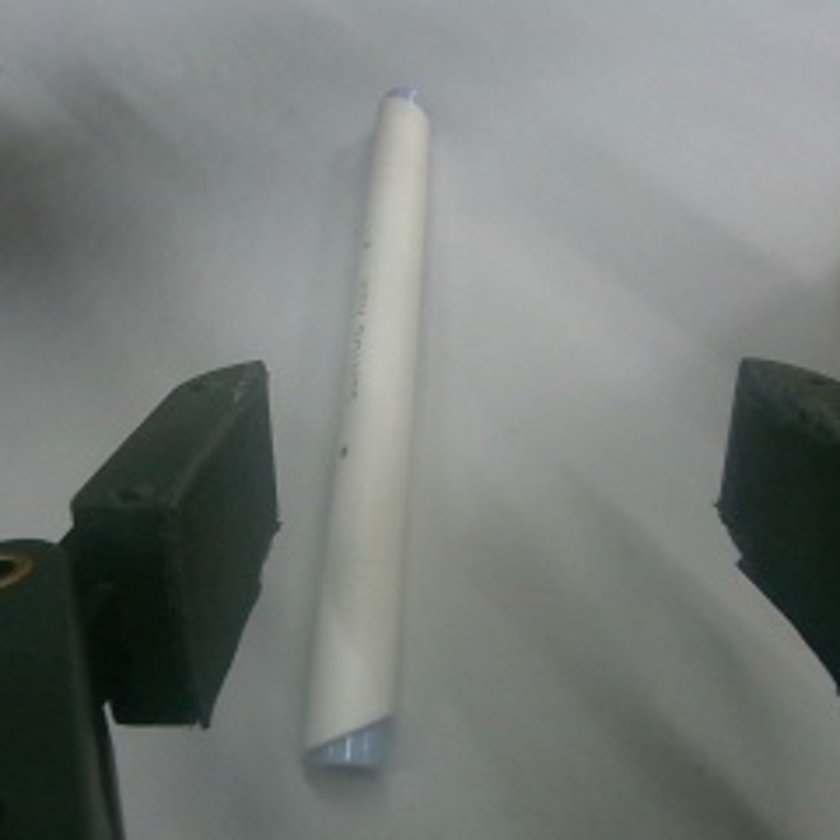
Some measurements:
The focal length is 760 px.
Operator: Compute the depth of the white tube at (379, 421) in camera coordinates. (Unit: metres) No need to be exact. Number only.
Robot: 0.13
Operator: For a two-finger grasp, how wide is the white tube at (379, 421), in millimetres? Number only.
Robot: 12
